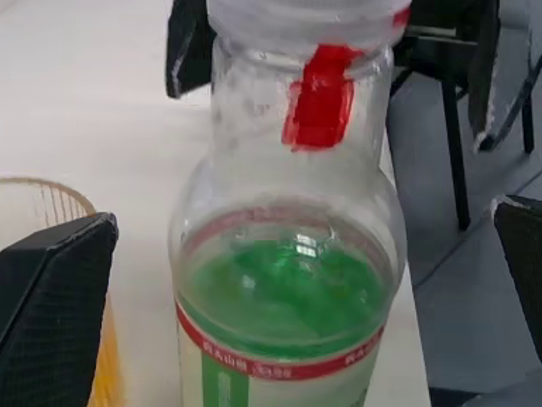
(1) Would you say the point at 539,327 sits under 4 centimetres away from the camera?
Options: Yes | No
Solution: No
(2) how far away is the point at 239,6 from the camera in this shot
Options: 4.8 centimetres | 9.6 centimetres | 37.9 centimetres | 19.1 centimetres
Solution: 9.6 centimetres
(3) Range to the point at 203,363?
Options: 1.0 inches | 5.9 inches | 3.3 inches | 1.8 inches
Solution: 5.9 inches
